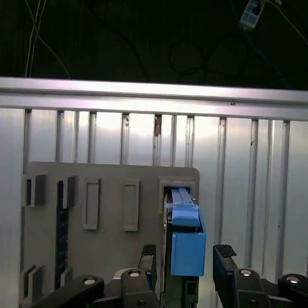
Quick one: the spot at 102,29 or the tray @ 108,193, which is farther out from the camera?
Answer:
spot at 102,29
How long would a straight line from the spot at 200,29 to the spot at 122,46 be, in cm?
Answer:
36.3
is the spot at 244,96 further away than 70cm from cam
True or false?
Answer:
false
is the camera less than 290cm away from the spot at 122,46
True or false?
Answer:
true
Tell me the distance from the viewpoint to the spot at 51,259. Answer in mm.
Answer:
312
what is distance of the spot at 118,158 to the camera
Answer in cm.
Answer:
31.6
